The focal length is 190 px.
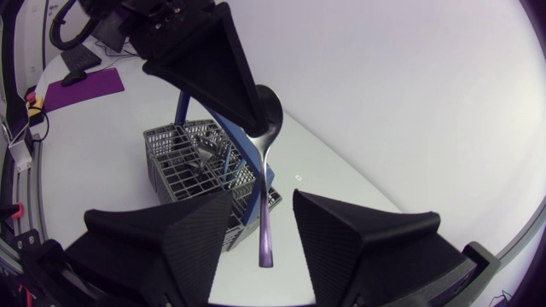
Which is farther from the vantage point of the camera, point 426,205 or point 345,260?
point 426,205

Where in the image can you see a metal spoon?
(264,163)

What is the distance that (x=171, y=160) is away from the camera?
0.886 feet

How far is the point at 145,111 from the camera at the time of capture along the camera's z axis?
0.502 m

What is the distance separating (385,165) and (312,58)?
490 mm

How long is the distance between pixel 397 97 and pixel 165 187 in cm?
68.2

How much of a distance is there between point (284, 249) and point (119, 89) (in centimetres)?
71.1

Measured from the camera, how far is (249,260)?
0.305 meters

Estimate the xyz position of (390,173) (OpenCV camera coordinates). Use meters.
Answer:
(0.465, 0.111, 0.608)

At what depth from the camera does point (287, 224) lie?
15.61 inches

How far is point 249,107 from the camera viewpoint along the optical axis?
123 millimetres

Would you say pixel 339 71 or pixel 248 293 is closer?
pixel 248 293

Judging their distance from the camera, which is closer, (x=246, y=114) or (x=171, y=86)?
(x=246, y=114)

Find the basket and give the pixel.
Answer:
[192,162]

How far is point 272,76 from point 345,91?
33.6cm

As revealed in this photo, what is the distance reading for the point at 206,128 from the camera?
1.263ft

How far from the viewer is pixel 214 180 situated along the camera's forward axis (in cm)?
27.4

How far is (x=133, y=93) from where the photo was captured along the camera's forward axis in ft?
1.792

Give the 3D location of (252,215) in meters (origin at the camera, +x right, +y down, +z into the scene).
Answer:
(-0.015, 0.090, 0.231)
